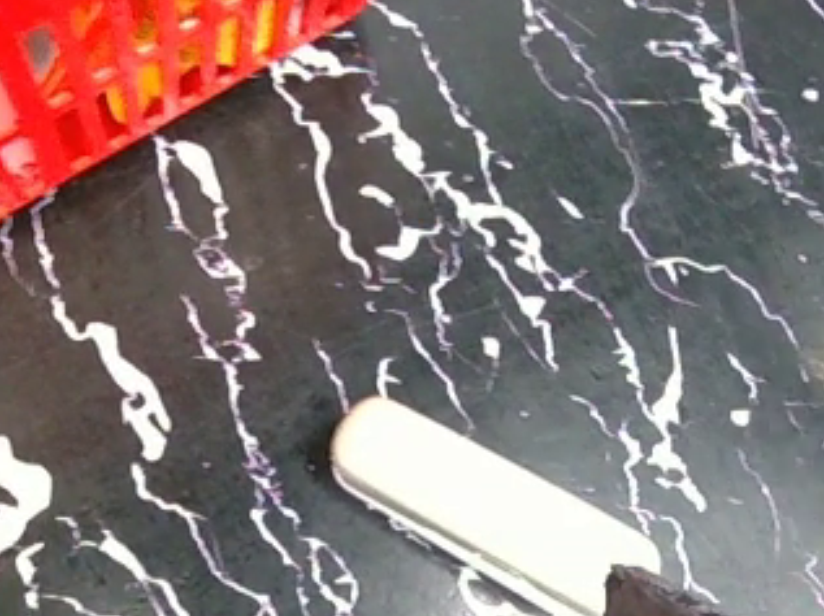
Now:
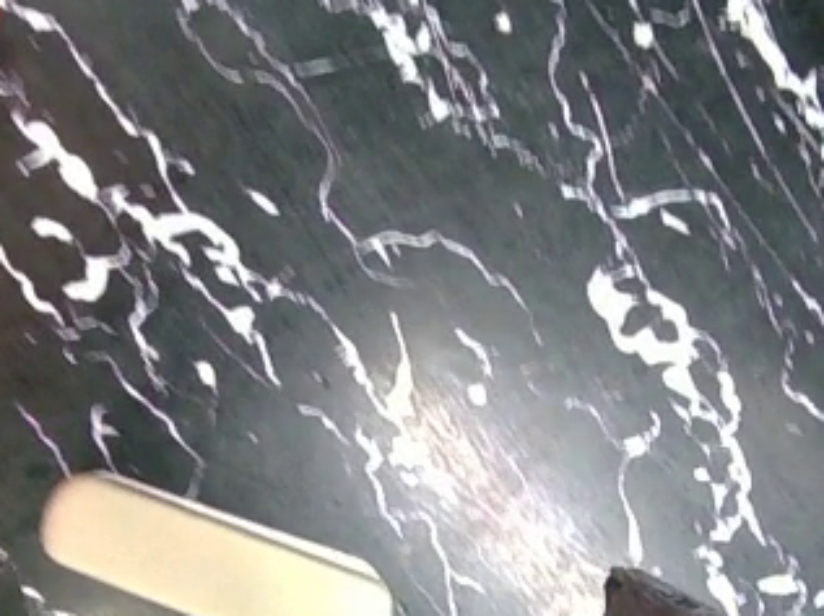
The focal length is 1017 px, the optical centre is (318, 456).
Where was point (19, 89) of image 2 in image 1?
[371, 70]
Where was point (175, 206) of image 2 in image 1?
[490, 196]
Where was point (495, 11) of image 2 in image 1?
[804, 83]
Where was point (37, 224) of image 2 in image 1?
[364, 188]
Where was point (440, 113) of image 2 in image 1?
[741, 159]
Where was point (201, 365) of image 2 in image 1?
[487, 338]
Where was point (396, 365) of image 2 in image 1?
[668, 375]
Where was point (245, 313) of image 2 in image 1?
[536, 300]
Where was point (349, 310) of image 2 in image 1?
[632, 317]
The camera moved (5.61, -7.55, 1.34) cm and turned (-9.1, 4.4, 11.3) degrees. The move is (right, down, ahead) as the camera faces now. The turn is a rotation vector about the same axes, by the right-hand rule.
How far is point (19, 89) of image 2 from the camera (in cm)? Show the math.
Match in image 1: (371, 70)
Lens distortion: small
With the camera's turn undone = (371, 70) rotated by (9.1, -4.4, -11.3) degrees = (195, -124)
Shift in y = -124 - 89 = -213 px
Pixels from centre = -124 - 456 = -580 px
Depth = (focal length * move down - pixels from centre * move ahead) / shift = (1017 * (-7.55) - (-580) * 1.34) / (-213) = (-7678.35 - (-777.2)) / (-213) = -6901.15 / (-213) = 32.4 cm
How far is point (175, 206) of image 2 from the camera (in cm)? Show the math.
Match in image 1: (490, 196)
Lens distortion: small
With the camera's turn undone = (490, 196) rotated by (9.1, -4.4, -11.3) degrees = (345, -4)
Shift in y = -4 - 206 = -210 px
Pixels from centre = -4 - 456 = -460 px
Depth = (focal length * move down - pixels from centre * move ahead) / shift = (1017 * (-7.55) - (-460) * 1.34) / (-210) = (-7678.35 - (-616.4)) / (-210) = -7061.95 / (-210) = 33.6 cm
